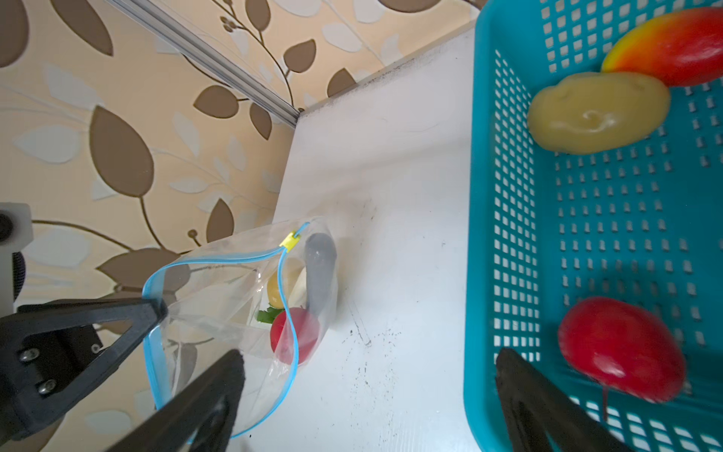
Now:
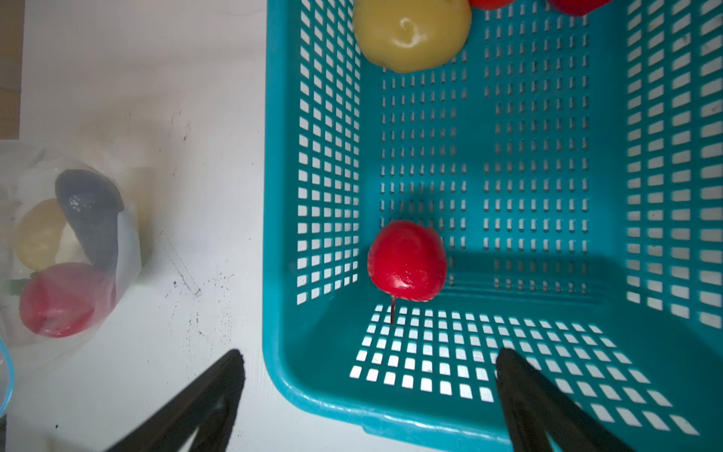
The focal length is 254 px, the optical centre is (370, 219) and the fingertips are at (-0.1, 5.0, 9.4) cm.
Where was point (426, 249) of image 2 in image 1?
[648, 333]
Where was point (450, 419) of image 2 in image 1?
out of view
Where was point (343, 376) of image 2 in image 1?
out of view
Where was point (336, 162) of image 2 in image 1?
[518, 235]
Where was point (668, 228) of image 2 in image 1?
out of view
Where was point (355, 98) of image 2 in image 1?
[530, 180]
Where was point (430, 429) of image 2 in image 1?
out of view
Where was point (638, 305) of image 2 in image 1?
out of view
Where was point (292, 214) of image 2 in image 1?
[490, 276]
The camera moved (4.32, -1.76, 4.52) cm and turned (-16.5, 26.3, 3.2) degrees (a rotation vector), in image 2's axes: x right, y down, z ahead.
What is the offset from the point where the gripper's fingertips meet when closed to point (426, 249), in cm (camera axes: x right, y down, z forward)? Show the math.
Same point in image 1: (648, 333)
Lens distortion: small
With the camera's turn undone = (648, 333) rotated by (16.5, -26.3, -3.2) degrees = (463, 226)
Parallax in x = 463 - 426 = 37 px
Pixels from centre = 463 - 370 = 93 px
Depth = (focal length * move right - pixels from centre * move ahead) / parallax = (254 * 4.32 - 93 * 4.52) / 37 = (1097.28 - 420.36) / 37 = 676.92 / 37 = 18.3 cm
Right of the camera ~ 4.0 cm
Down from the camera ~ 2.0 cm
Offset = (right, down, depth) - fingertips = (4.0, 2.0, 18.3) - (-0.1, 5.0, 9.4) = (4.1, -3.0, 8.9) cm
Would closing now pinch that exact spot? no
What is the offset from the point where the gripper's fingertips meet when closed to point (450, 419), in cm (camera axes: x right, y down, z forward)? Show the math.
Same point in image 1: out of view, so can't triangulate
Depth ~ 12.8 cm
Right of the camera ~ 4.0 cm
Down from the camera ~ 9.4 cm
Offset = (right, down, depth) - fingertips = (4.0, 9.4, 12.8) - (-0.1, 5.0, 9.4) = (4.1, 4.4, 3.4) cm
Would closing now pinch that exact spot? no
